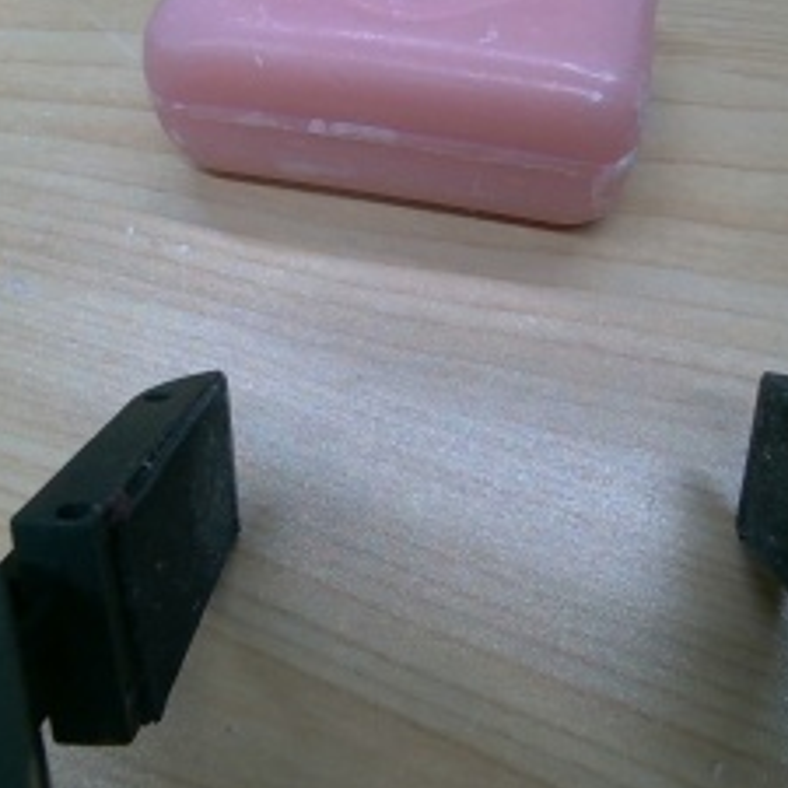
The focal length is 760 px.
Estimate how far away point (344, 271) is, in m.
0.126
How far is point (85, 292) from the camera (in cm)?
12.4
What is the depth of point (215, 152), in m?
0.126
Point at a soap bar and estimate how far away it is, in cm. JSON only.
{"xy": [408, 85], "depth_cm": 11.1}
